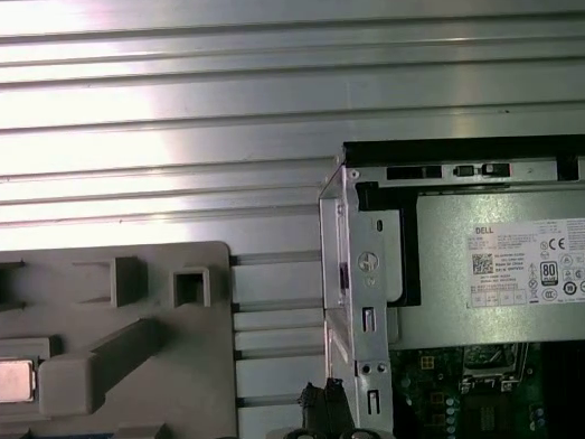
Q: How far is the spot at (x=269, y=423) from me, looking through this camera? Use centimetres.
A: approx. 36.6 centimetres
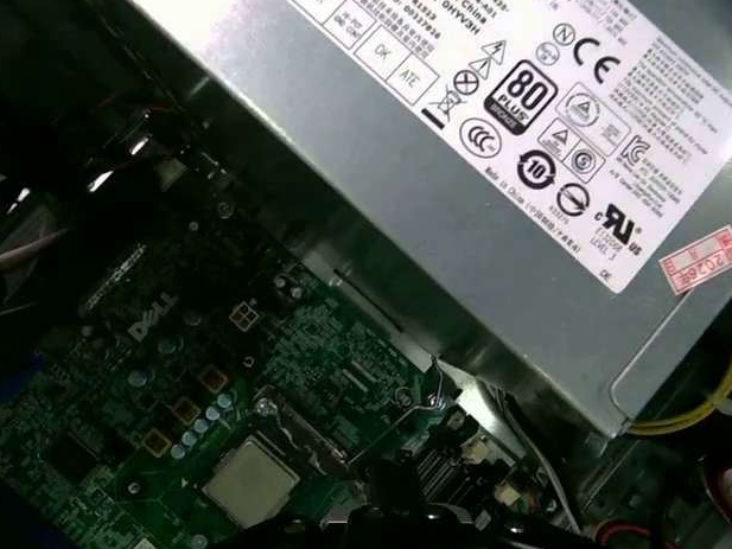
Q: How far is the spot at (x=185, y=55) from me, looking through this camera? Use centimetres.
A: approx. 8.0 centimetres
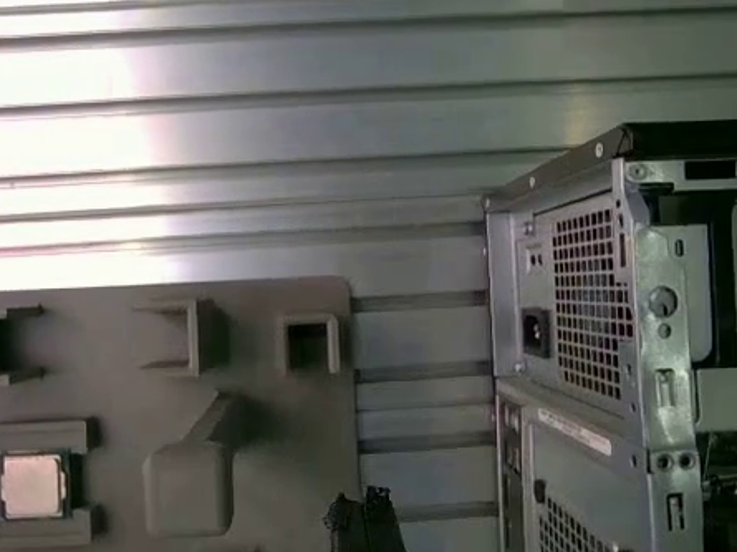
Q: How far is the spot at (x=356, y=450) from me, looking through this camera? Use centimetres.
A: approx. 36.6 centimetres
